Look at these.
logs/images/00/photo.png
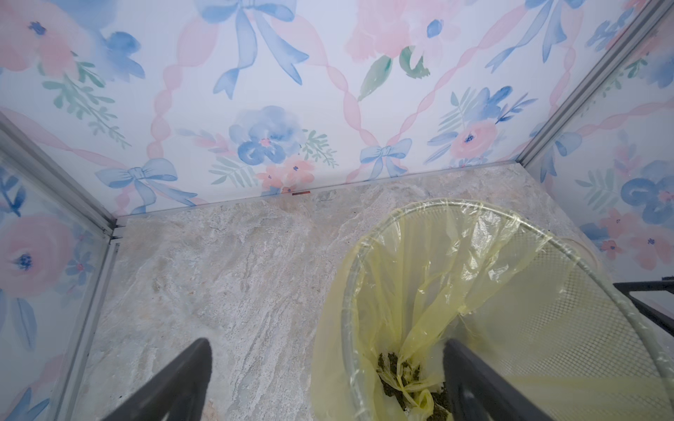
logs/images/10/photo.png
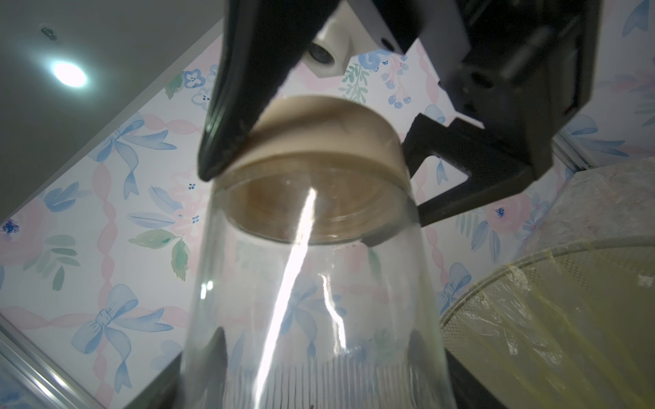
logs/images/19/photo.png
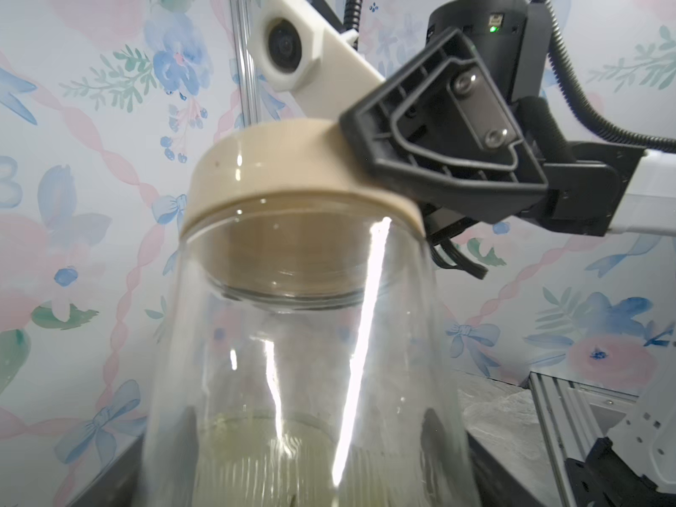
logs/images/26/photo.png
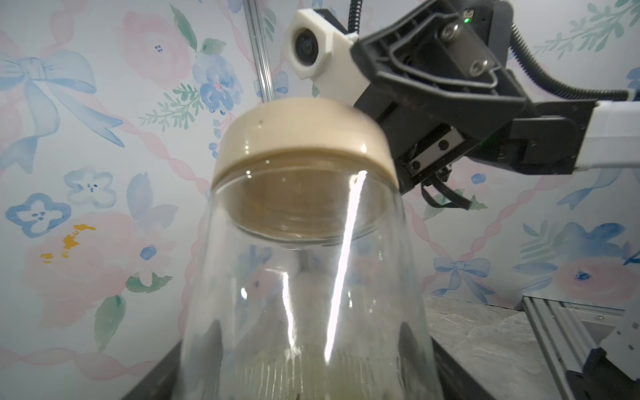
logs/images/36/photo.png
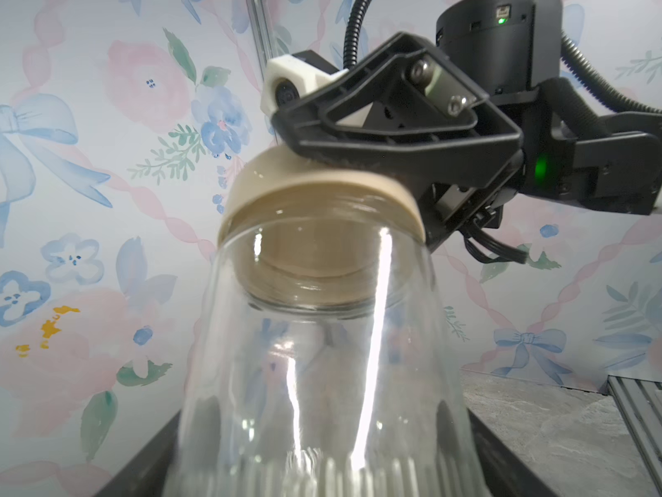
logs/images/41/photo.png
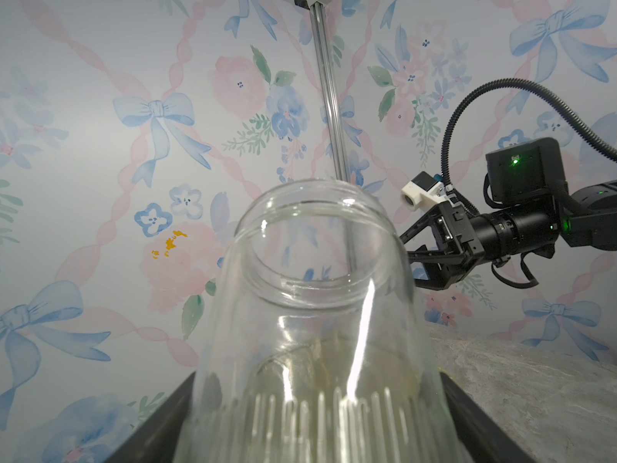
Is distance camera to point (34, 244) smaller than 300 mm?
no
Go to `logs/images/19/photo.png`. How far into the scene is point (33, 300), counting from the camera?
373 mm
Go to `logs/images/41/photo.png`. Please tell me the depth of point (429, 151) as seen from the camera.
686 mm
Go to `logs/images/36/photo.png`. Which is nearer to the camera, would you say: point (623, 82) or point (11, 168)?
point (11, 168)
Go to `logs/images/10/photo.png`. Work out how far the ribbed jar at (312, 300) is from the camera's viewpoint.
63 mm
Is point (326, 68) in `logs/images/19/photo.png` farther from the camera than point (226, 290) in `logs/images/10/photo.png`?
yes
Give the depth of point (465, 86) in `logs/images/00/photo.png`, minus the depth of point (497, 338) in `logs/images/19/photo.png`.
-167 mm
